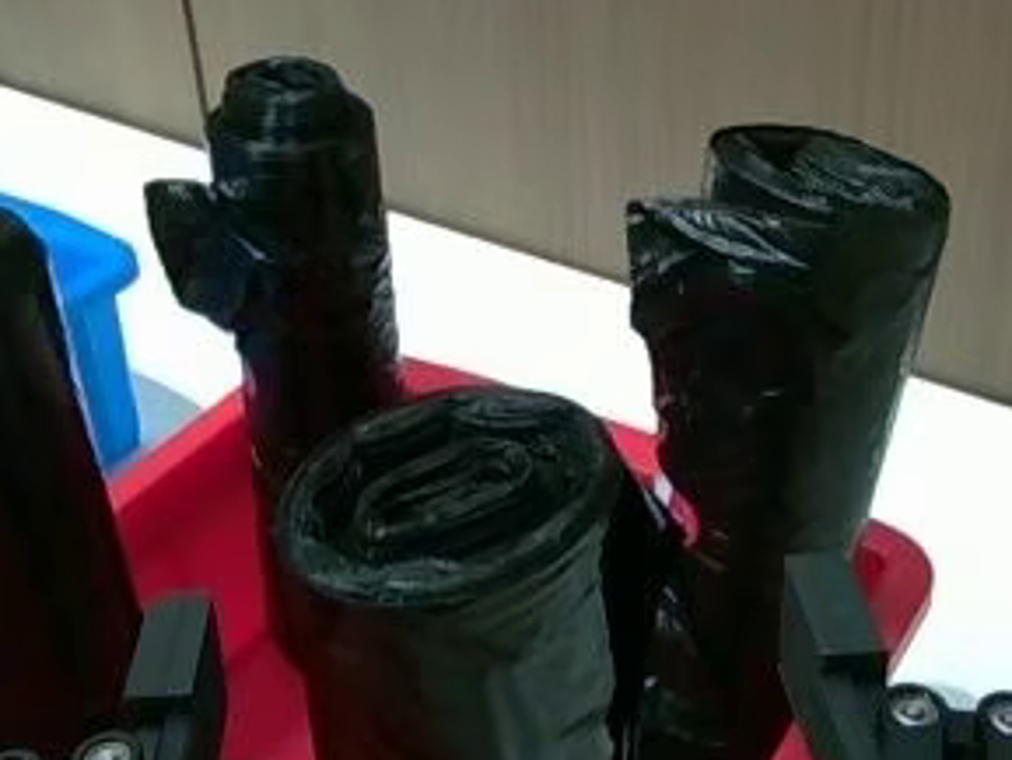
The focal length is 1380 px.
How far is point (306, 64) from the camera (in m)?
0.316
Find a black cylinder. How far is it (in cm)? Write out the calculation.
Pixel: (463, 534)
Endpoints: (307, 675), (649, 618)
Size in pixels = √((649 - 307)² + (675 - 618)²) = 347 px
Real size ≈ 4.8 cm
Distance from the camera = focal length × real size / size in pixels = 1380 × 4.8 / 347 = 19.1 cm
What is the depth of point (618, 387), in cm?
48.4
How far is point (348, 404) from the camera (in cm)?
32.9
